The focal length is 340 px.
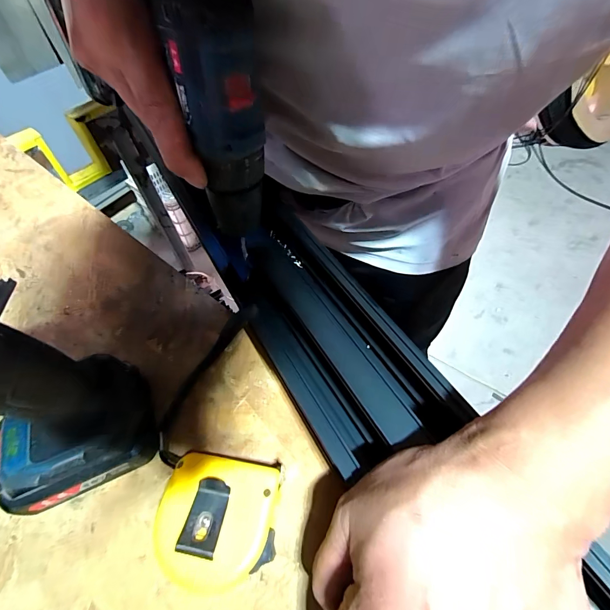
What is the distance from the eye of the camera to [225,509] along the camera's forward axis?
19.1 centimetres

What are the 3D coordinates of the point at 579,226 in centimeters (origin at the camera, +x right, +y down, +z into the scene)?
(124.6, -36.0, 154.7)

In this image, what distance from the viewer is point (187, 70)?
16.8 centimetres

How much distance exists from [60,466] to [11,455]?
0.083 feet

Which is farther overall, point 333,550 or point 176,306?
point 176,306

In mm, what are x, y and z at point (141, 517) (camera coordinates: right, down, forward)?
(-104, 134, 218)

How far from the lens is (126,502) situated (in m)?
0.223

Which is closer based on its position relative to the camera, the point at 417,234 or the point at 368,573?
the point at 368,573

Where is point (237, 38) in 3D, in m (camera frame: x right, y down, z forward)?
(-0.033, -0.131, 0.160)

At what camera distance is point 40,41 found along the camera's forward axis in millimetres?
1079

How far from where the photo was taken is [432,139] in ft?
0.710

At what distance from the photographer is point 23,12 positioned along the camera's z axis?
101.3cm

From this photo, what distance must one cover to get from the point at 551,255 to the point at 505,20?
1.679 m

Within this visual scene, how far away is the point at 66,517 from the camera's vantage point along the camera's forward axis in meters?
0.218

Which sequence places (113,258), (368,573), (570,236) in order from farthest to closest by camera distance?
(570,236)
(113,258)
(368,573)

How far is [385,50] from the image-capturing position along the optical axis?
0.571ft

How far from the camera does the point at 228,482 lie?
20.0cm

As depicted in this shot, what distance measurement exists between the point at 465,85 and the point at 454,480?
19.6 cm

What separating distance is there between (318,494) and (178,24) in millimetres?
270

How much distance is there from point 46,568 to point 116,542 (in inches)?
1.61

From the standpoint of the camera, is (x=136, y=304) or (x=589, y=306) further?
(x=136, y=304)

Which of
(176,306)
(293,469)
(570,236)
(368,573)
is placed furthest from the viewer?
(570,236)

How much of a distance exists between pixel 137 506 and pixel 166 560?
5.1cm
